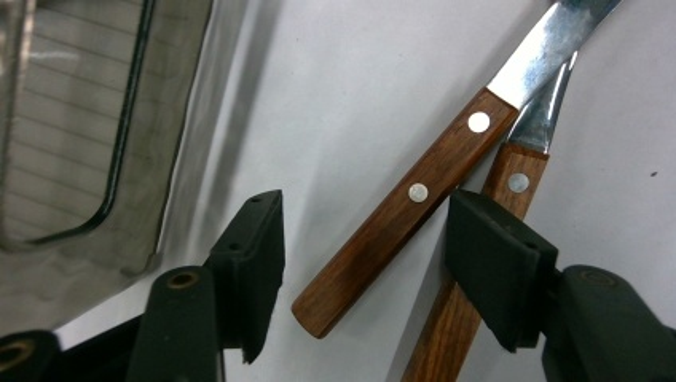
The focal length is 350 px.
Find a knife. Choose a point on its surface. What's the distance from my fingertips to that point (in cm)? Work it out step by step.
Where the fingertips would meet: pixel (369, 211), depth ≈ 11.2 cm
Knife: pixel (562, 31), depth ≈ 9.7 cm
Forward = object depth − fingertip depth = 9.7 − 11.2 = -1.5 cm
Right of the fingertips ≈ 5.3 cm
Down from the fingertips ≈ -5.2 cm
Distance = √(forward² + right² + down²) = √((-1.5)² + 5.3² + (-5.2)²) = 7.6 cm
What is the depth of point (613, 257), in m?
0.11
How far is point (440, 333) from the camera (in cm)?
11.3
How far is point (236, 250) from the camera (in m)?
0.07
